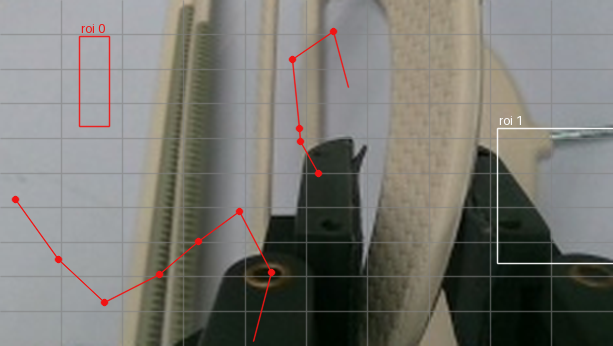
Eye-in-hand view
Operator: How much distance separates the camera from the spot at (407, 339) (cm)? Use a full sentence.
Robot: In camera coordinates, the spot at (407, 339) has a depth of 8.3 cm.
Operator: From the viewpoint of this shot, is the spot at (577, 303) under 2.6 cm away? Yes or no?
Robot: No
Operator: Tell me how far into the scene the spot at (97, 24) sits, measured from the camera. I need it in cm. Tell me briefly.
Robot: The spot at (97, 24) sits 24.6 cm from the camera.
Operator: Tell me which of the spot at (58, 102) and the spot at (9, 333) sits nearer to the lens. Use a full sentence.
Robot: Measured from the camera, the closer of the spot at (58, 102) and the spot at (9, 333) is the spot at (9, 333).
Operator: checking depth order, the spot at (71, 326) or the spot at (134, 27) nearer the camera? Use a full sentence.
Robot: Between the spot at (134, 27) and the spot at (71, 326), the nearer to the camera turns out to be the spot at (71, 326).
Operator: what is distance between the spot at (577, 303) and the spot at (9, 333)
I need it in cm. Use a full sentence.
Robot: The distance separating the spot at (577, 303) and the spot at (9, 333) is roughly 19.3 cm.
